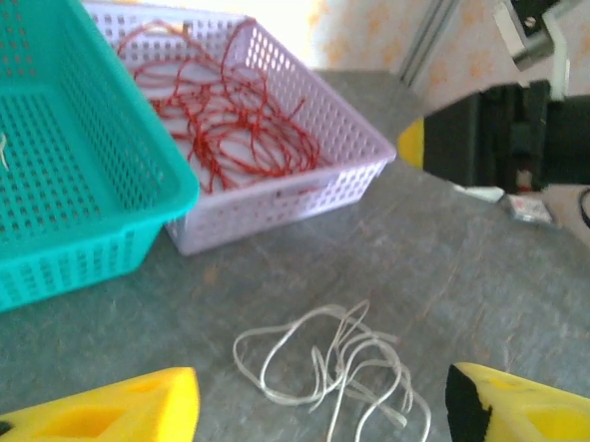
Measured at the fingertips, my distance to the white basket seen at (x=225, y=217) is 26.8 cm.
The distance from the fingertips to the teal basket seen at (x=96, y=175) is 37.5 cm.
